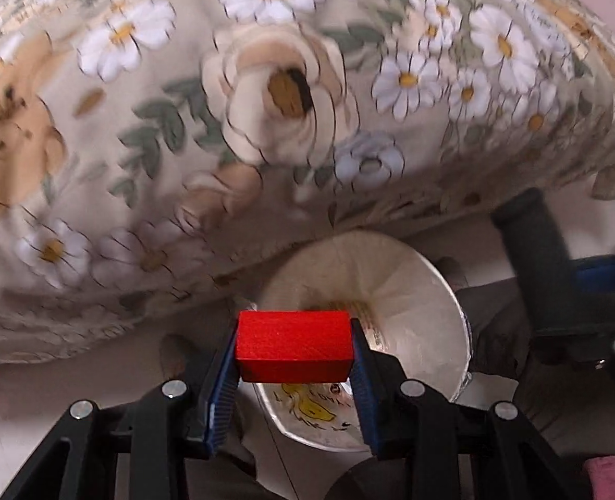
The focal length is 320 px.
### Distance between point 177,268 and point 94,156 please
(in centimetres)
10.0 centimetres

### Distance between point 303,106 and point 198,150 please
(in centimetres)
6.0 centimetres

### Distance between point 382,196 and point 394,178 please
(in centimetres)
2.6 centimetres

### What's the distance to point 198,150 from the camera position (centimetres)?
15.0 centimetres

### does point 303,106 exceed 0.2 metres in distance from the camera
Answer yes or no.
no

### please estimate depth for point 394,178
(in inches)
8.2 inches

